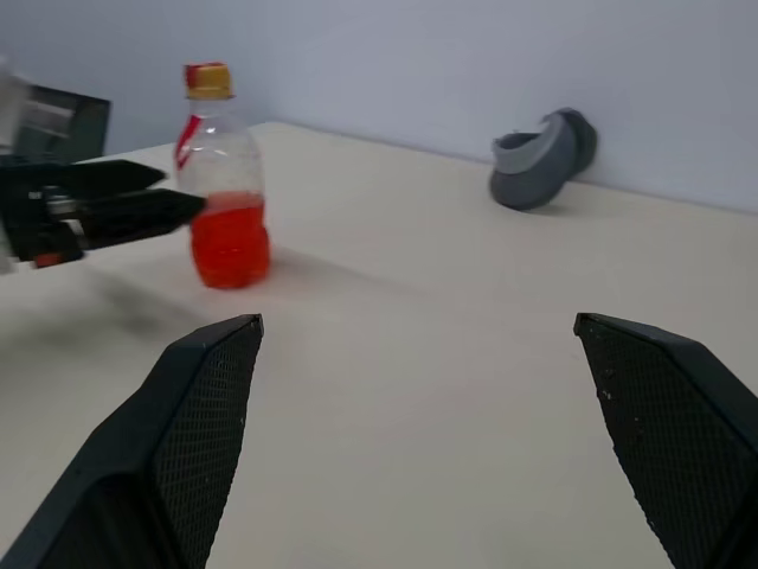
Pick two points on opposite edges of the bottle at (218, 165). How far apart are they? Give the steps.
Real size ≈ 15.3 cm
Opposite edges: (207, 64), (232, 287)
Size in the image = √((232 − 207)² + (287 − 64)²) = 224 px
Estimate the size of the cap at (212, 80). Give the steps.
Real size ≈ 2.8 cm
Opposite edges: (187, 83), (230, 79)
Size in the image = √((230 − 187)² + (83 − 79)²) = 43 px
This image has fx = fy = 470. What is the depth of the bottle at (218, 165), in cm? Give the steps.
Depth = focal length × real size ÷ size in the image = 470 × 15.3 ÷ 224 = 32.1 cm
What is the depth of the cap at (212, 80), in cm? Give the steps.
Depth = focal length × real size ÷ size in the image = 470 × 2.8 ÷ 43 = 30.6 cm
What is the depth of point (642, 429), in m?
0.08
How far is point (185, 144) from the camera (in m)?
0.30
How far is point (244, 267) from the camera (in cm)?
35.0
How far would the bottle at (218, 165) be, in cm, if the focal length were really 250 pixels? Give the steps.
Depth = focal length × real size ÷ size in the image = 250 × 15.3 ÷ 224 = 17.1 cm
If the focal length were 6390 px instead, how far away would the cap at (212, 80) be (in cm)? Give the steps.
Depth = focal length × real size ÷ size in the image = 6390 × 2.8 ÷ 43 = 416.1 cm
